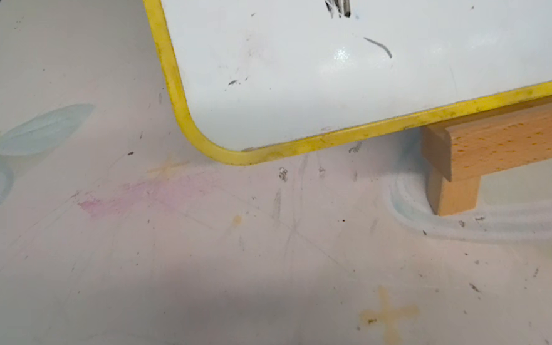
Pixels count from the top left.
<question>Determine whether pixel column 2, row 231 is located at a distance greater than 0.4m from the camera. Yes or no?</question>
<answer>no</answer>
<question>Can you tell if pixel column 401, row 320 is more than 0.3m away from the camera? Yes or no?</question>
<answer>no</answer>
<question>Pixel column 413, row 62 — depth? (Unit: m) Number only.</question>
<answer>0.154</answer>
